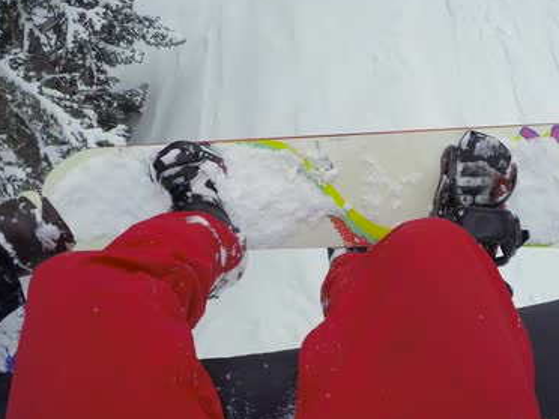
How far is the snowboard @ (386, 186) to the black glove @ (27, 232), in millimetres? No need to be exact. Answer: 794 millimetres
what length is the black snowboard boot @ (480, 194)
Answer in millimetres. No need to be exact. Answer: 302 millimetres
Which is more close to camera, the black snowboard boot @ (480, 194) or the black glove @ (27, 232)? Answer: the black glove
